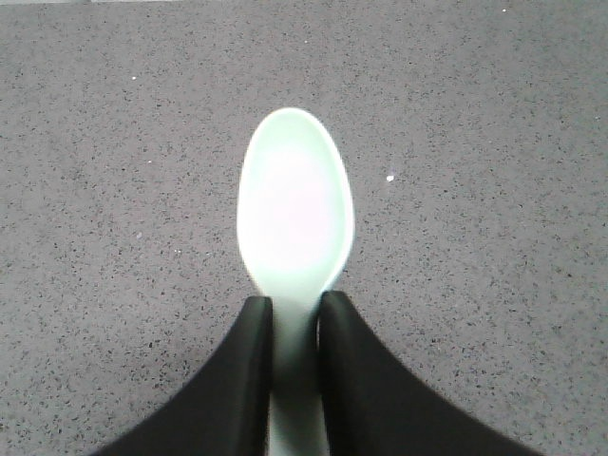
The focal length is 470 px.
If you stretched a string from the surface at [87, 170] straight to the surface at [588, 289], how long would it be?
Somewhere around 16.4 inches.
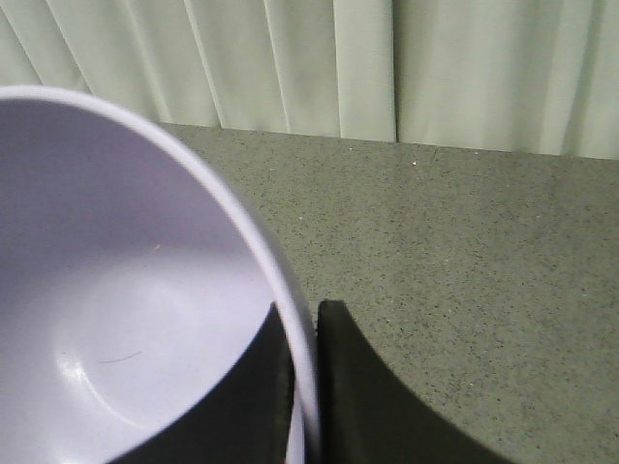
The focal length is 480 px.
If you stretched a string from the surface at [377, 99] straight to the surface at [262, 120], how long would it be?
Somewhere around 8.0 inches.
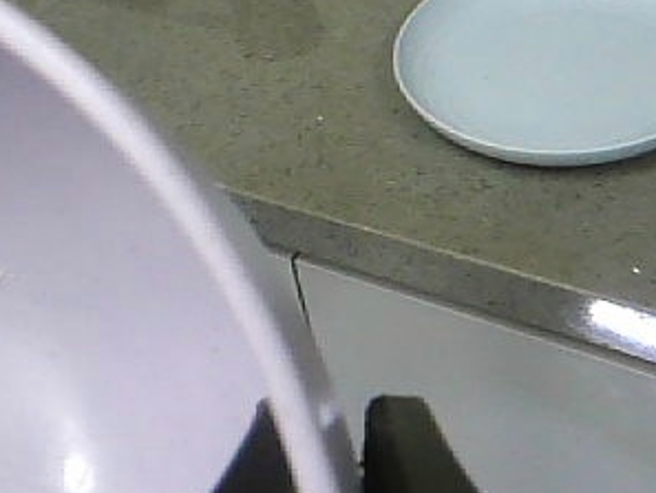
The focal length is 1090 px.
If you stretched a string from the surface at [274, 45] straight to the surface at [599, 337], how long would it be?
Somewhere around 13.4 inches.
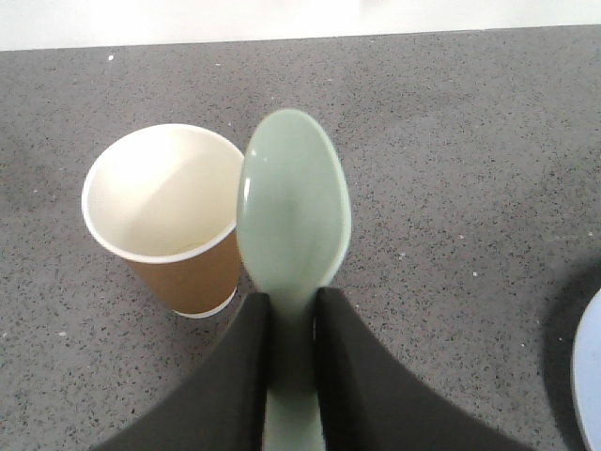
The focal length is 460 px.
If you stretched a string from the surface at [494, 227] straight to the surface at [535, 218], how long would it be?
Somewhere around 1.5 inches.
